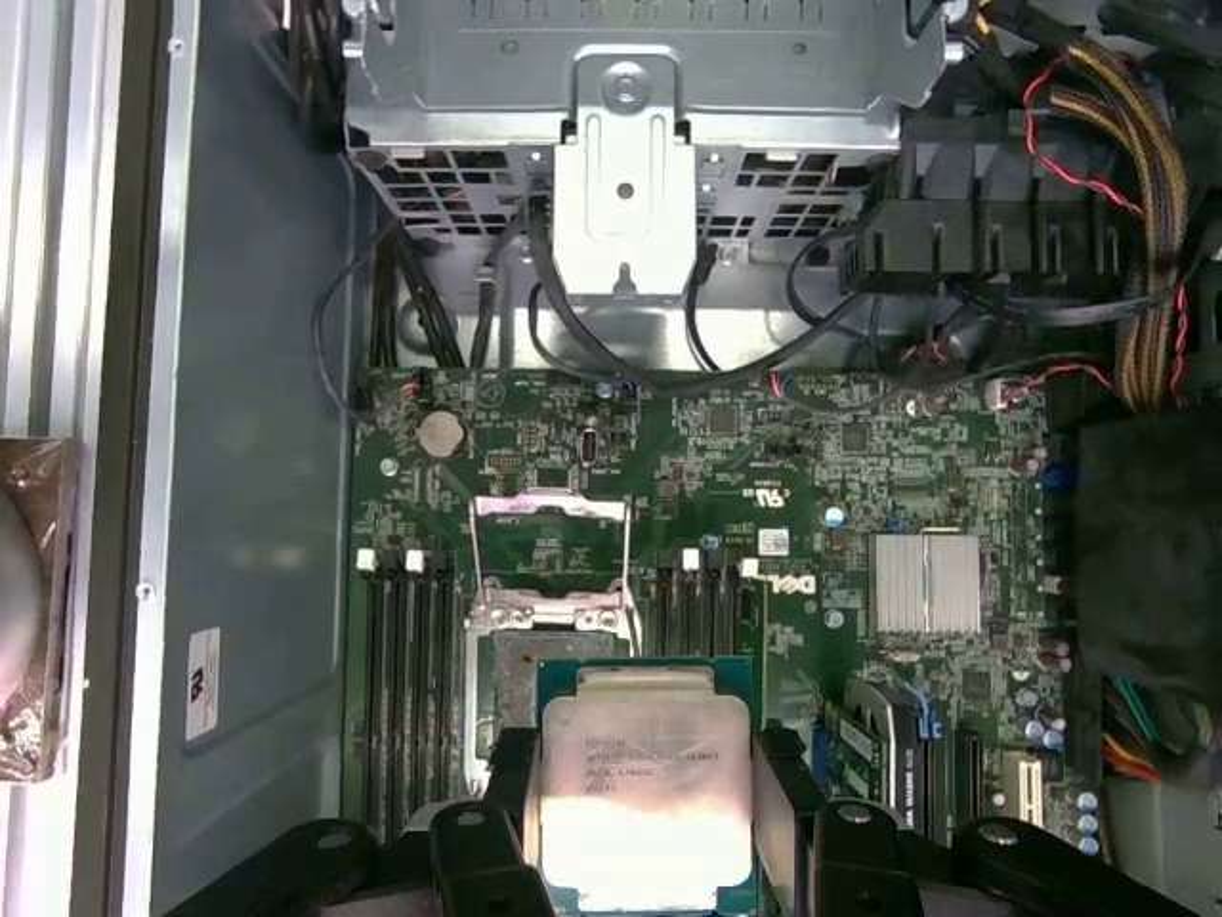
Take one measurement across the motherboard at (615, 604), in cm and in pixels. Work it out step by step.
Actual size ≈ 30.0 cm
Opposite edges: (351, 600), (1046, 613)
Size in pixels = √((1046 - 351)² + (613 - 600)²) = 695 px
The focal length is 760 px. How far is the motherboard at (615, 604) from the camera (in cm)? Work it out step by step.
Distance from the camera = focal length · actual size / size in pixels = 760 · 30.0 / 695 = 32.8 cm
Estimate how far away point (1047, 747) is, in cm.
31.8
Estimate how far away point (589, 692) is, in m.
0.16
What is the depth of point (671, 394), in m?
0.32
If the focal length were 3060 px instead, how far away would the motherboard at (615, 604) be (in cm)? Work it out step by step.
Distance from the camera = focal length · actual size / size in pixels = 3060 · 30.0 / 695 = 132.1 cm
